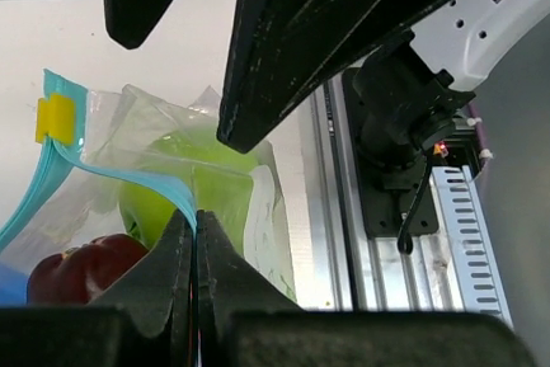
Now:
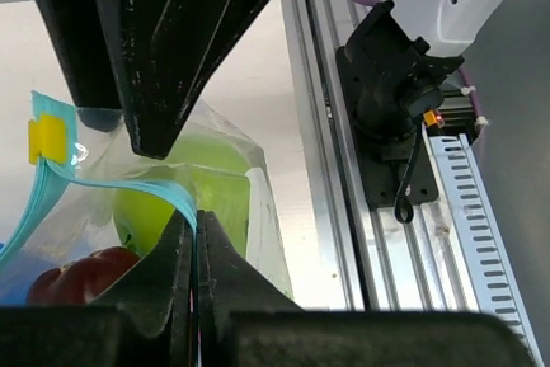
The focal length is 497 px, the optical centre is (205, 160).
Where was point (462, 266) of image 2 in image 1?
[459, 302]
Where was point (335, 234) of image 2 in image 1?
[331, 262]
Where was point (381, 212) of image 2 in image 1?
[379, 242]
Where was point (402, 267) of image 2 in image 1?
[396, 300]
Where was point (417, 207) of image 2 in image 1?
[416, 239]
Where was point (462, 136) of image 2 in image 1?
[466, 168]
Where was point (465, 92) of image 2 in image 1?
[471, 123]
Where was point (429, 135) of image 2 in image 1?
[432, 164]
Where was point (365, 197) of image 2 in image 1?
[363, 225]
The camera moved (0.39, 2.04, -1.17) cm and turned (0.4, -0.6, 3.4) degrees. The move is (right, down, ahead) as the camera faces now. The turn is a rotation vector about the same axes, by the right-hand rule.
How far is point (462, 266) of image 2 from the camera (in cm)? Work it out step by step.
Match in image 1: (459, 302)
Lens distortion: small
With the camera's turn undone = (459, 302) rotated by (-0.4, 0.6, -3.4) degrees = (474, 291)
Shift in y = 291 − 266 = 25 px
Pixels from centre = 291 − 160 = 131 px
Depth = (focal length × move down − pixels from centre × move ahead) ÷ shift = (497 × 2.04 − 131 × (-1.17)) ÷ 25 = (1013.88 − (-153.27)) ÷ 25 = 1167.15 ÷ 25 = 46.7 cm
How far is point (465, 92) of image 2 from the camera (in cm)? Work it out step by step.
Match in image 1: (471, 123)
Lens distortion: small
With the camera's turn undone = (471, 123) rotated by (-0.4, 0.6, -3.4) degrees = (475, 110)
Shift in y = 110 − 92 = 18 px
Pixels from centre = 110 − 160 = -50 px
Depth = (focal length × move down − pixels from centre × move ahead) ÷ shift = (497 × 2.04 − (-50) × (-1.17)) ÷ 18 = (1013.88 − 58.5) ÷ 18 = 955.38 ÷ 18 = 53.1 cm
